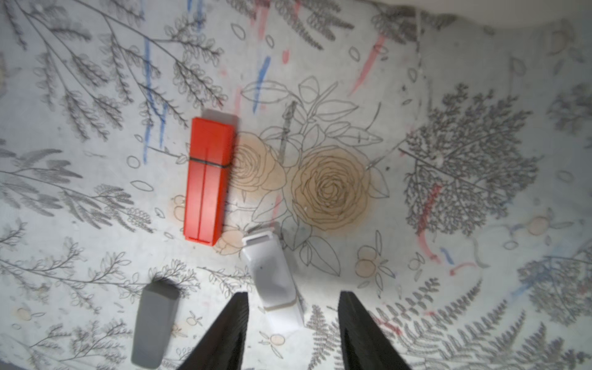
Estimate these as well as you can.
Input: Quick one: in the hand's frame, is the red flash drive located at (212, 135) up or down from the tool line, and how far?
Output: Up by 6.6cm
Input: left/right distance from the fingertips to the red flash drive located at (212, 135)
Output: Left by 3.4cm
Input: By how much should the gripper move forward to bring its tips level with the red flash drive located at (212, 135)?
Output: 2.3cm
